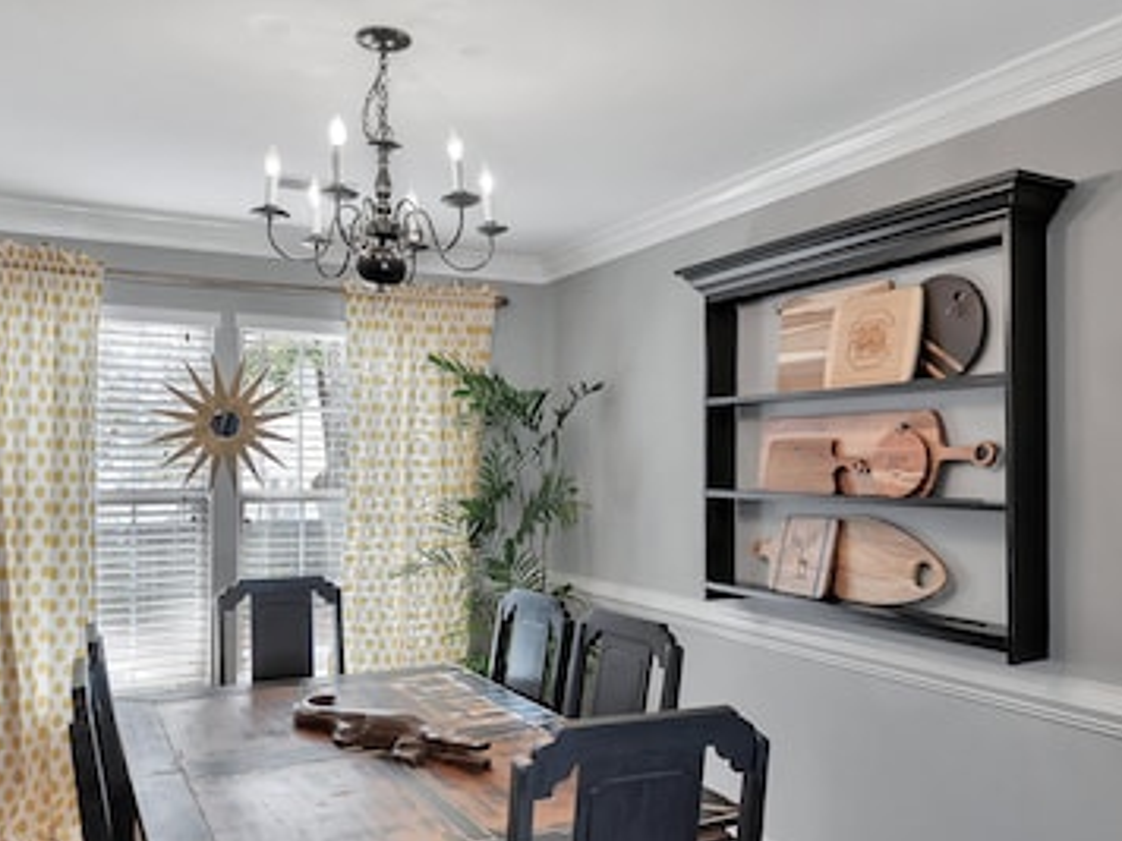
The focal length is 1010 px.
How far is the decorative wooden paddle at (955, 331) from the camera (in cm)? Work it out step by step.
Edge pixels: (955, 273), (955, 377)
Real span ≈ 29.9 cm
Apparent span = 377 − 273 = 104 px
Depth = focal length × real span / apparent span = 1010 × 29.9 / 104 = 290.4 cm
